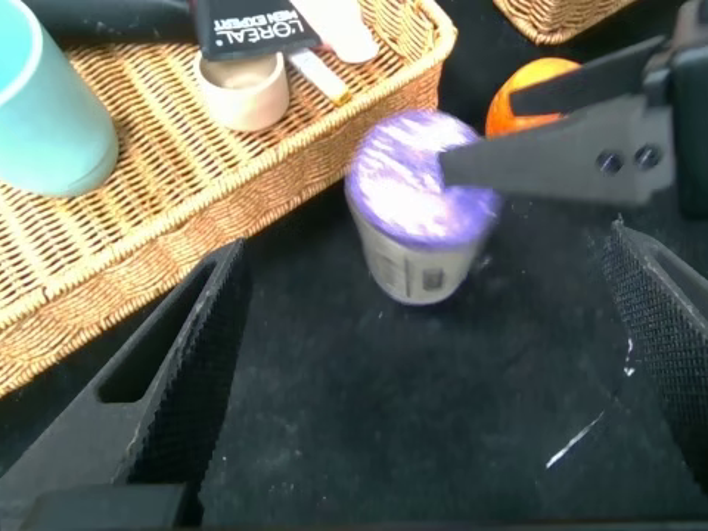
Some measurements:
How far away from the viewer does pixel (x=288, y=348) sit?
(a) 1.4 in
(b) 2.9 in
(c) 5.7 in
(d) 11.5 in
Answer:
d
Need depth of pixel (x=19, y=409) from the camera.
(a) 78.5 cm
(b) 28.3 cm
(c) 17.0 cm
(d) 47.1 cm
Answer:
b
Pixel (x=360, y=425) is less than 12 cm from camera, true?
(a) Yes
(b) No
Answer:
b
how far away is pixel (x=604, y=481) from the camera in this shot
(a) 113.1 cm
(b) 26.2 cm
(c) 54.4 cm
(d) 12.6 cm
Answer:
b
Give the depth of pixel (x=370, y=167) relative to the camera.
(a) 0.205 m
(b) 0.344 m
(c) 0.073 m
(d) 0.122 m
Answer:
a
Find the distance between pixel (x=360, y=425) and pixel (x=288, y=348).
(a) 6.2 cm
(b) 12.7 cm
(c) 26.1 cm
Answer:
a
